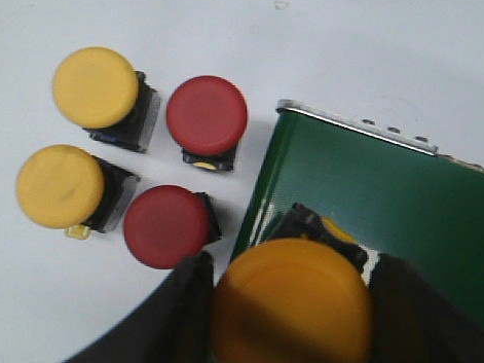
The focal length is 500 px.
Q: Would moving the red button @ (206, 110) a bit to the left, as the camera sees it, bring it sideways closer to the yellow button @ (97, 84)?
a: no b: yes
A: b: yes
Q: Which direction of camera yaw, right or left, would take the yellow button @ (97, 84) farther from the middle of the image?
a: right b: left
A: a: right
